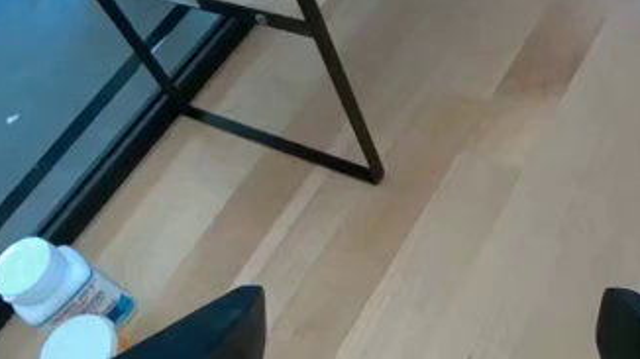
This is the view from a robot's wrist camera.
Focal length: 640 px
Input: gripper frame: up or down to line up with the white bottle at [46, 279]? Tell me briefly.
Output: Move down.
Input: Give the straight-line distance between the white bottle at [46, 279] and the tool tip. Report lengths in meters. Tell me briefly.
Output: It's 0.339 m.
